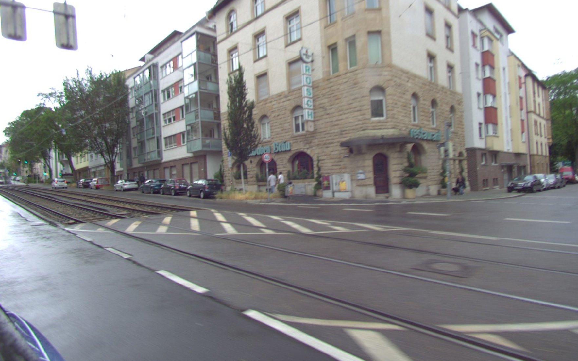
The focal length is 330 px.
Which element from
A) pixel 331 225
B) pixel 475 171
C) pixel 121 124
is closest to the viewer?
pixel 331 225

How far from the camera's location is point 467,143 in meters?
30.3

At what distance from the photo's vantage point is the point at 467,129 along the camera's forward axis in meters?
30.3

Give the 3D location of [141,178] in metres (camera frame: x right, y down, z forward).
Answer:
(-18.84, -0.26, 42.08)

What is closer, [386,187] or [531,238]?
[531,238]

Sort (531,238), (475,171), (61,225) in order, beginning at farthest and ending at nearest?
(475,171) → (61,225) → (531,238)

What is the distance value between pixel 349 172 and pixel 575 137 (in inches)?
2815

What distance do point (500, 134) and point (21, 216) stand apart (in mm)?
40163

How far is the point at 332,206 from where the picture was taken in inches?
673

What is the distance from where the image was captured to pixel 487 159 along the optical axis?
3206 centimetres

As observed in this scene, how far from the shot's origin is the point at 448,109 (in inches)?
1002

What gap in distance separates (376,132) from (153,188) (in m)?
22.2

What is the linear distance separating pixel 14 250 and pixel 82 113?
3768 centimetres

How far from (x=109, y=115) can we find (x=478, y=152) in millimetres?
44475

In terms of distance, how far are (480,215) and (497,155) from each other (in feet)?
93.9

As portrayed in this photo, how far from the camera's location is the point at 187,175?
120 ft

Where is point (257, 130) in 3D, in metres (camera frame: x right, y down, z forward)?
(-2.56, -3.99, 26.86)

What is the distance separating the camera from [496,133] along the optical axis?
33.4 metres

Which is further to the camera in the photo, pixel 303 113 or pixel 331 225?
pixel 303 113

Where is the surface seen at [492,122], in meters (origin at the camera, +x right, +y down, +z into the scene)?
(20.40, -5.69, 32.27)

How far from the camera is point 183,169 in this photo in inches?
1461

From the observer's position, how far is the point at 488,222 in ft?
30.7

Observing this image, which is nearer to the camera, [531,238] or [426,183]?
[531,238]
